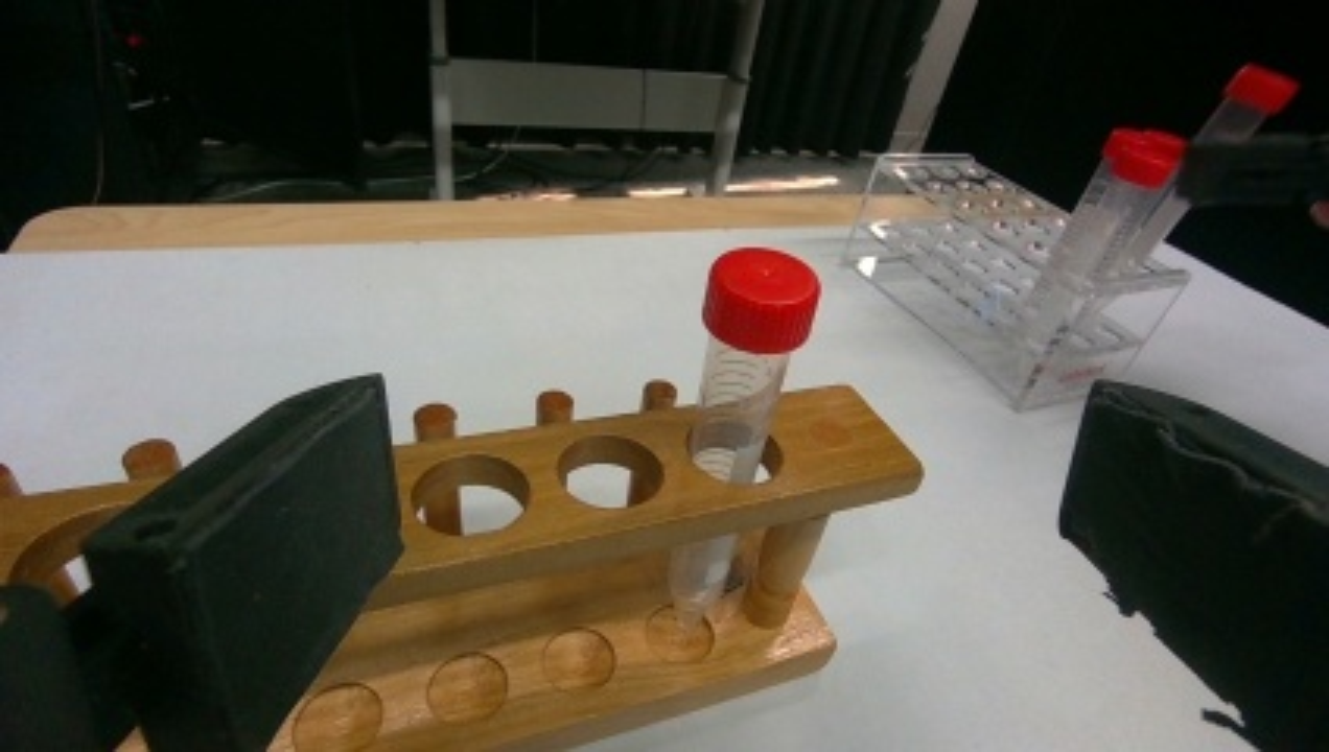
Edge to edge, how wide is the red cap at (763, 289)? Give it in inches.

Around 0.8 inches.

